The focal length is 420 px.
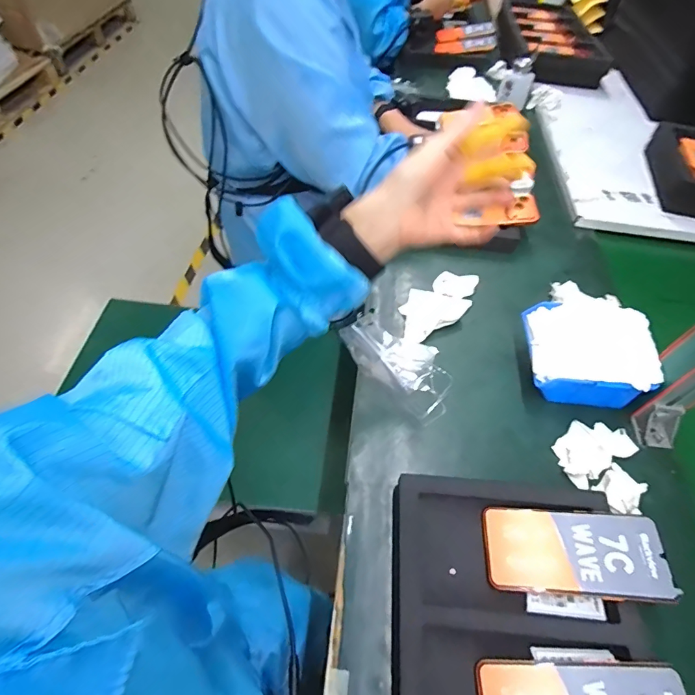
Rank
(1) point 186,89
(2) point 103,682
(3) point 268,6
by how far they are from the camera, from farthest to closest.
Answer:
(1) point 186,89, (3) point 268,6, (2) point 103,682

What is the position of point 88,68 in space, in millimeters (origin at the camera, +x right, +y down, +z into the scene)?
(-1364, -1470, 2191)

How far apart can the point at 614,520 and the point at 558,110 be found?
0.893 m

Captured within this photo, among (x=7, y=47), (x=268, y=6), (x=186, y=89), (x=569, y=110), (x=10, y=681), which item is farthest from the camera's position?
(x=7, y=47)

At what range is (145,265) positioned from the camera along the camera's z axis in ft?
6.747

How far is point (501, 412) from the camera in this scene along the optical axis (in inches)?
20.64

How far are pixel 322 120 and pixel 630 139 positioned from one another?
0.698 metres

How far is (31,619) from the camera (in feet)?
0.583

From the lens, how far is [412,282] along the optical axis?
0.641 m

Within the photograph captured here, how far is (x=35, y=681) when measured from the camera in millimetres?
170

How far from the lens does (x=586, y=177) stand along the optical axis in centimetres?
79.6

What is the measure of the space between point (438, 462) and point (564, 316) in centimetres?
25.5

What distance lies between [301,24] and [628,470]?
0.699m

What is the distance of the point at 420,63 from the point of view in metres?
1.116

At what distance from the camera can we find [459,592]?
1.302 feet

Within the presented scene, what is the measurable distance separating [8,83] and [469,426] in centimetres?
251.3

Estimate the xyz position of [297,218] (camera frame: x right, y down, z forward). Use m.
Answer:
(-0.040, -0.101, 0.327)

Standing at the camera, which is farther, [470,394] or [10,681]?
[470,394]

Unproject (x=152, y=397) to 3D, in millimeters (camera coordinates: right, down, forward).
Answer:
(-129, 33, 276)

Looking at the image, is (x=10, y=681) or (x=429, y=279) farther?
(x=429, y=279)

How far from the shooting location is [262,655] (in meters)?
0.467

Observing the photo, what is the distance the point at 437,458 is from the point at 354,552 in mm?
138

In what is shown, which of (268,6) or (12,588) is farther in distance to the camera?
(268,6)
